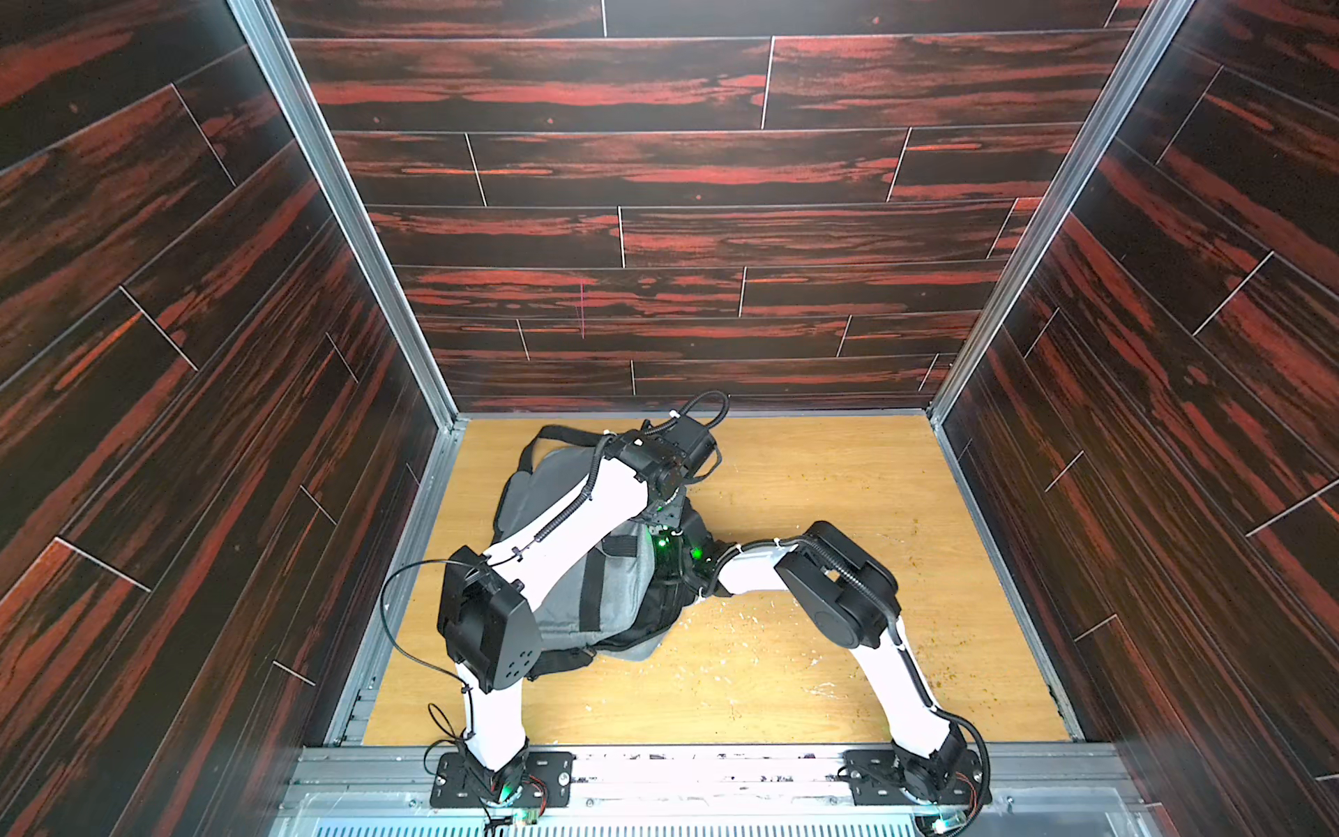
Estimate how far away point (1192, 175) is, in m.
0.648
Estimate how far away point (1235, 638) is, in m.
0.604
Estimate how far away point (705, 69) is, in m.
0.712
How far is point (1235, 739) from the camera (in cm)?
61.0
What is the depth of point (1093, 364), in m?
0.798
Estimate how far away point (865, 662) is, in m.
0.591
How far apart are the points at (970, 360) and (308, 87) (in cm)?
127.8
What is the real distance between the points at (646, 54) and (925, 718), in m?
0.939
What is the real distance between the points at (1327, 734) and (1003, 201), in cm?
81.1
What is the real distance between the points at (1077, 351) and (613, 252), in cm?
79.3
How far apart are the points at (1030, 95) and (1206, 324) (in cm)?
41.2
